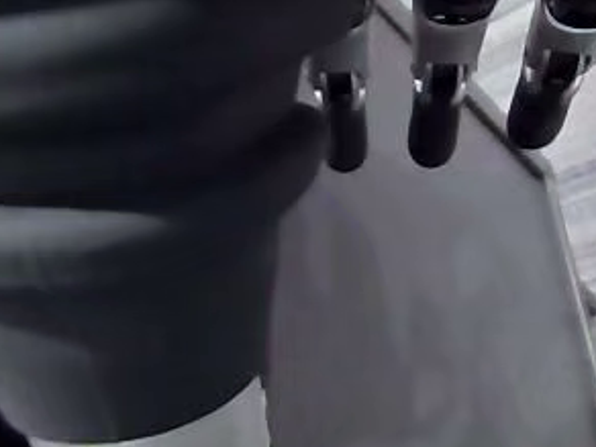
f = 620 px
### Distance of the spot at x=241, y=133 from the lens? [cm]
About 5.6 cm from the camera.

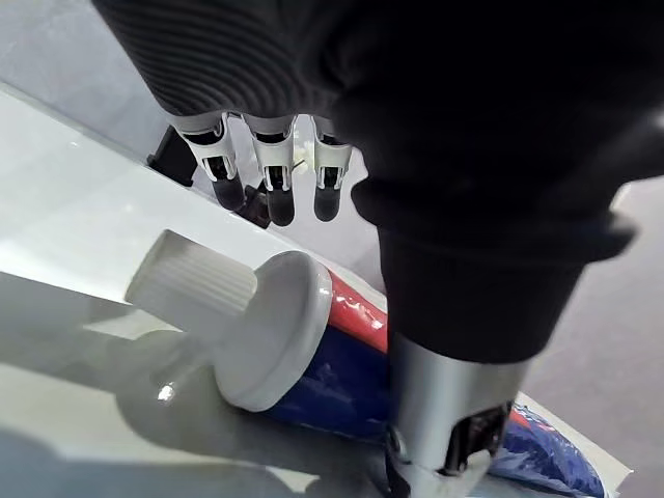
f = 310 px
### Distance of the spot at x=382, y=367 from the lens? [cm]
About 10.8 cm from the camera.

